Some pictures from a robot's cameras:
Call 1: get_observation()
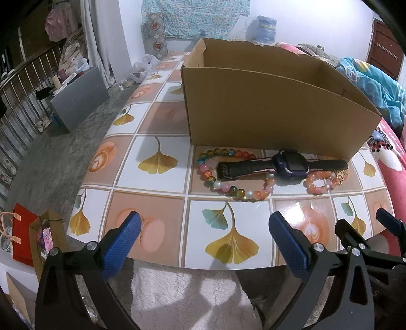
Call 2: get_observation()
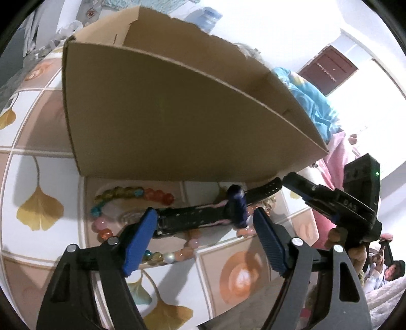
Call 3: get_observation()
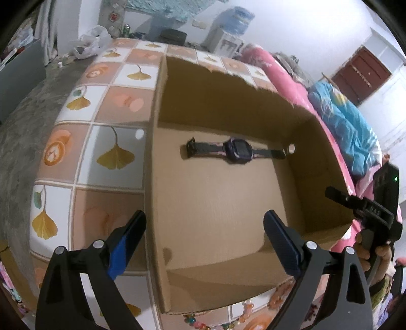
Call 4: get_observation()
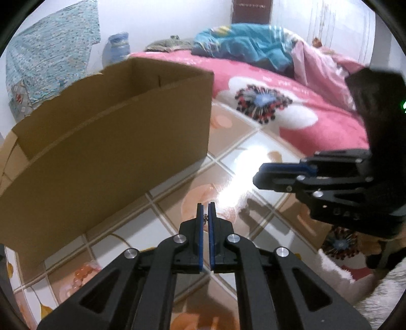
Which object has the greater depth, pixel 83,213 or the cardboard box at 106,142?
pixel 83,213
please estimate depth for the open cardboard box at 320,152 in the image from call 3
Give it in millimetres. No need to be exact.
236 millimetres
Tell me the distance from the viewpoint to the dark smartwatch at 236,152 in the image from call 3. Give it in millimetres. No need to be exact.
240 millimetres
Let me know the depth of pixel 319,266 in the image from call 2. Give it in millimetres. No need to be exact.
56 millimetres
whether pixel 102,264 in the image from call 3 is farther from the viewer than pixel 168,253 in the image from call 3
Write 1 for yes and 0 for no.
0
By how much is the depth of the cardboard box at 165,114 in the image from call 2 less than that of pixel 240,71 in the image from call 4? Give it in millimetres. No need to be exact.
328 millimetres
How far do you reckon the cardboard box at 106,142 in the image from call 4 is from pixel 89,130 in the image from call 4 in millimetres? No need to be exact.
18 millimetres
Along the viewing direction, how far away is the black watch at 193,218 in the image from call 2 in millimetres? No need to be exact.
129 millimetres
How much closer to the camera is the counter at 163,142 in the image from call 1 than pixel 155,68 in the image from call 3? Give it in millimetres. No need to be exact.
70 millimetres
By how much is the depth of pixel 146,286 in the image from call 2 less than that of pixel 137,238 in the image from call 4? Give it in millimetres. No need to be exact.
46 millimetres
